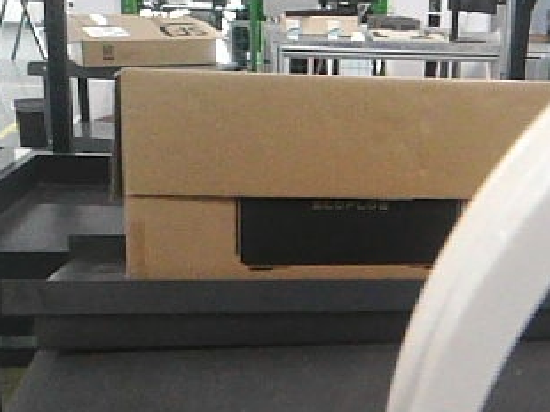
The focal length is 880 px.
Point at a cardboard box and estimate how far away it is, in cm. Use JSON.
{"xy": [231, 155], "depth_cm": 89.9}
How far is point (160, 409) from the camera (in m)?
0.816
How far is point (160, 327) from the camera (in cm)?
91.5
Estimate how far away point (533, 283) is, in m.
0.081
